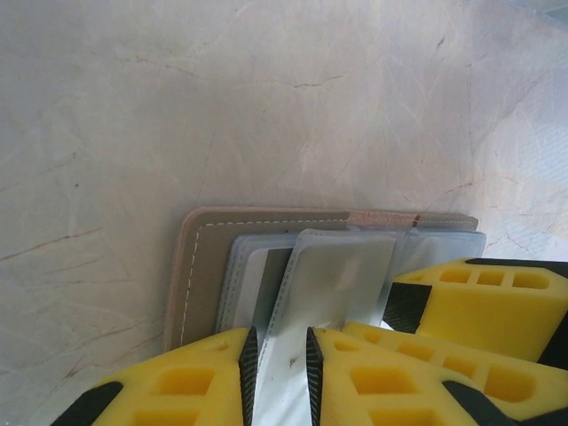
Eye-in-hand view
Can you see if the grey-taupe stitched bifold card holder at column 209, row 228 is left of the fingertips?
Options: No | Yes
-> Yes
